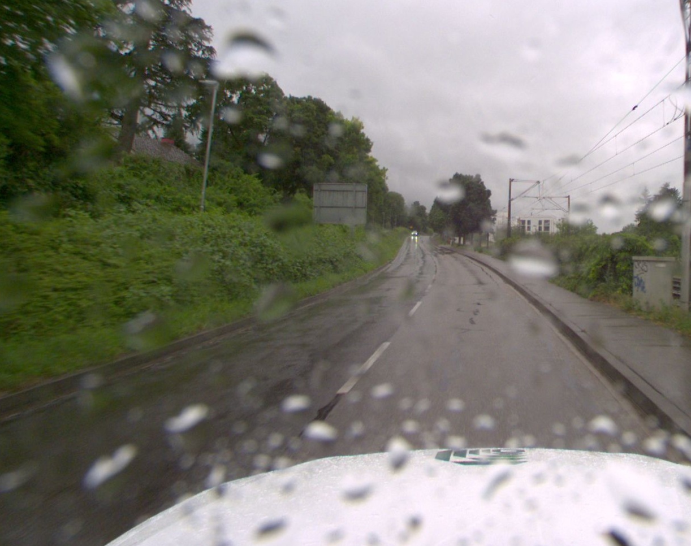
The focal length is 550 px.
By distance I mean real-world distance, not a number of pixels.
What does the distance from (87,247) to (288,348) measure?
470 cm

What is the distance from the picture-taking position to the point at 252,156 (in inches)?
1786

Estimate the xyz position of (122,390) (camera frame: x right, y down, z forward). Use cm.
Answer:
(-278, 151, 822)

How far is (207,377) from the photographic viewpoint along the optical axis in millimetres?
12267

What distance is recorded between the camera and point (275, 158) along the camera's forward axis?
4736 centimetres

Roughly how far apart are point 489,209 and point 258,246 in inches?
2399

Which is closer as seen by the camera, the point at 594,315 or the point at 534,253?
the point at 594,315

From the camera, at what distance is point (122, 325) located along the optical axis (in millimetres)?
9154

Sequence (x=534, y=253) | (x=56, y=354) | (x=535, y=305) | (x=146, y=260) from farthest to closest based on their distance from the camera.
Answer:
(x=534, y=253)
(x=535, y=305)
(x=146, y=260)
(x=56, y=354)

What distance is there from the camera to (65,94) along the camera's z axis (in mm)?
8059

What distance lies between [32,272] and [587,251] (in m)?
12.5

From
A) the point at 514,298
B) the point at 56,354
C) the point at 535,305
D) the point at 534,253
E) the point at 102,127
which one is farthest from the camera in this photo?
the point at 534,253

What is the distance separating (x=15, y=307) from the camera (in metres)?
8.36

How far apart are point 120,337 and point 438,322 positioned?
534cm

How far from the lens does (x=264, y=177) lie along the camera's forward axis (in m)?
45.9

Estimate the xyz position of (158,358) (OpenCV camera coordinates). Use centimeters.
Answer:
(-250, 116, 870)

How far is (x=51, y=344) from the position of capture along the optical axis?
312 inches

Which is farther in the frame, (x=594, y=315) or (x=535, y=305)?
(x=535, y=305)

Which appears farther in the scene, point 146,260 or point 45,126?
point 146,260

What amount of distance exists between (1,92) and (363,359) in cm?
531

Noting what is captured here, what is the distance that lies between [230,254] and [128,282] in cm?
396

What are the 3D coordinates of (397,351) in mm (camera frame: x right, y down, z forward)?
(808, 1107, 8028)

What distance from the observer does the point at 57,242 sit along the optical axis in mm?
11043
